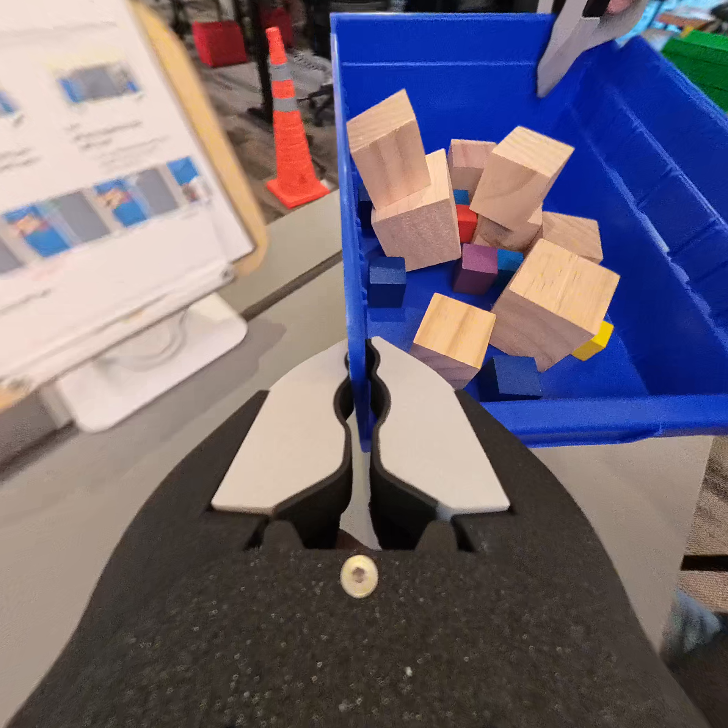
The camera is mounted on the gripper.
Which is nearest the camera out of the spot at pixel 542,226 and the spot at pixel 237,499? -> the spot at pixel 237,499
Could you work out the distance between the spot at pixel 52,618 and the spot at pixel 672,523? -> roughly 61.6 centimetres
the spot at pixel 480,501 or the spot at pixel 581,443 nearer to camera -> the spot at pixel 480,501
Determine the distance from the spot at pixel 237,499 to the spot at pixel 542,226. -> roughly 24.8 centimetres
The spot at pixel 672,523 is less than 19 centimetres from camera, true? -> no
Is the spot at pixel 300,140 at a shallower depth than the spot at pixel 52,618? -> no
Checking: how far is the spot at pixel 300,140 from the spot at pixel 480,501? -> roughly 205.7 centimetres
